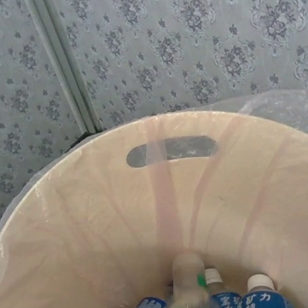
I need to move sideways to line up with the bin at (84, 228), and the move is 2.3 inches to the left.
